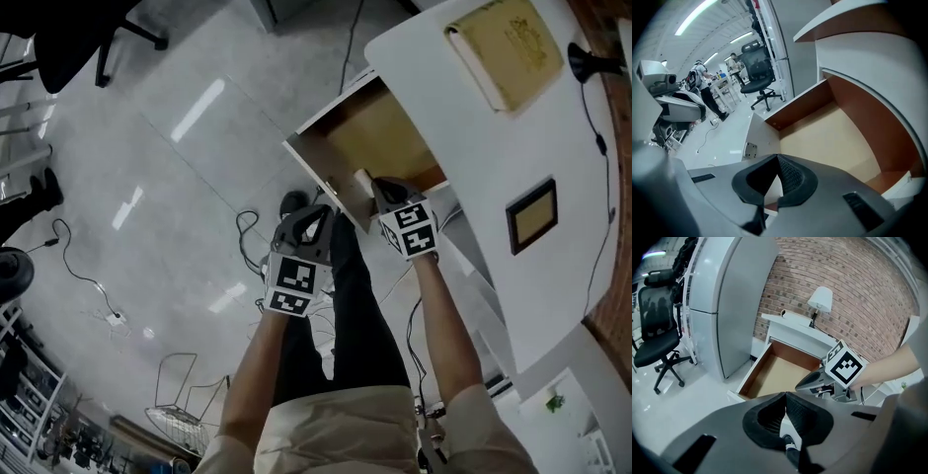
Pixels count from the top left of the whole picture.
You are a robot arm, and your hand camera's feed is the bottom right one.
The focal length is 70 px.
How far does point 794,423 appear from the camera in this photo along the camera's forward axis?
0.256ft

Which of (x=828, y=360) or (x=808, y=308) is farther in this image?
(x=808, y=308)

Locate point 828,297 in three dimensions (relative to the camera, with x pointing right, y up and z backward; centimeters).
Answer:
(38.7, 47.4, -44.2)

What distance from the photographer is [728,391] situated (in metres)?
0.183

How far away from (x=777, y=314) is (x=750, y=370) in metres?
0.746

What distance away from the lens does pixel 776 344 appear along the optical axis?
0.381 meters

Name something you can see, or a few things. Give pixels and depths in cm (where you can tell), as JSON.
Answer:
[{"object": "lamp", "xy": [821, 299], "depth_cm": 45.4}, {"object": "office chair", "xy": [656, 331]}, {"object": "grey cabinet", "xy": [731, 296], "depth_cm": 38.8}]

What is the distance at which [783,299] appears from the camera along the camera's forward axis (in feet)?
2.310

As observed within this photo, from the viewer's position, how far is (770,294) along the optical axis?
713 mm

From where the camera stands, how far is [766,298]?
0.742 metres

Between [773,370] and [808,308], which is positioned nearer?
[773,370]

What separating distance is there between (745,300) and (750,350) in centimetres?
66.4

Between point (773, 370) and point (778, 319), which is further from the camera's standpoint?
point (773, 370)

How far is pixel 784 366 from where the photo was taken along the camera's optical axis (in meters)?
0.434

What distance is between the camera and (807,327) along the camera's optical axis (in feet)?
1.167

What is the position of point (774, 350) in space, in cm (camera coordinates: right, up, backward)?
(-3.4, 3.2, -42.9)

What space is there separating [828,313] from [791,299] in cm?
42.2

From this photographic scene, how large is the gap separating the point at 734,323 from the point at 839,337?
1077 millimetres
